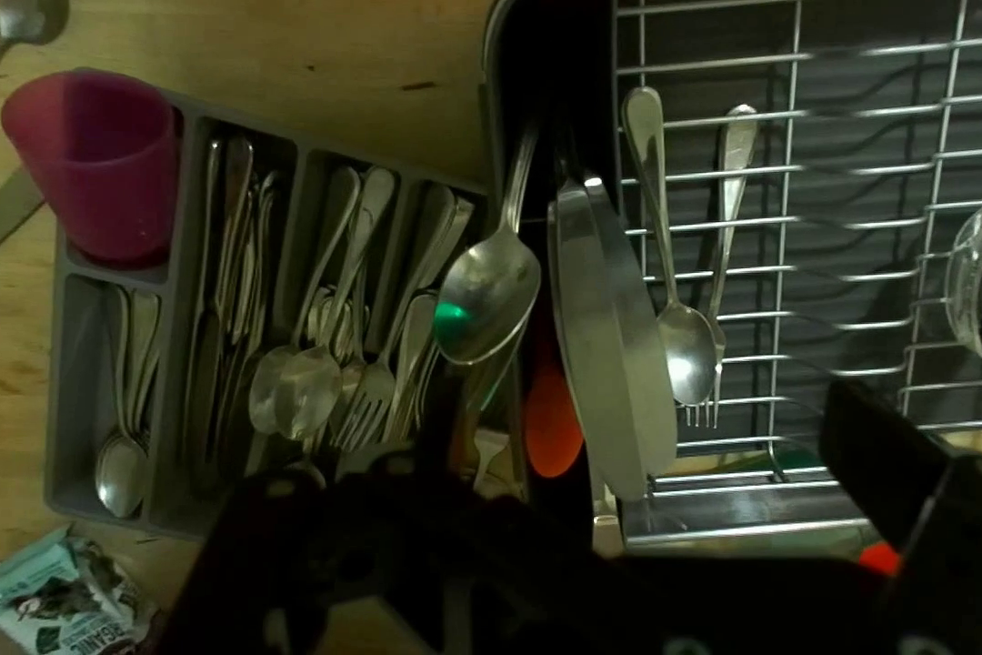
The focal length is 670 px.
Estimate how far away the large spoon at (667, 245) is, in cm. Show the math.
Real span ≈ 19.3 cm
Endpoints: (633, 89), (702, 402)
Span in the image = √((702 − 633)² + (402 − 89)²) = 321 px
Depth = focal length × real span / span in the image = 670 × 19.3 / 321 = 40.3 cm
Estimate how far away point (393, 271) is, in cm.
43.4
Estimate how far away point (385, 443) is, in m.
0.480
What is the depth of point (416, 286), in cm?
44.7
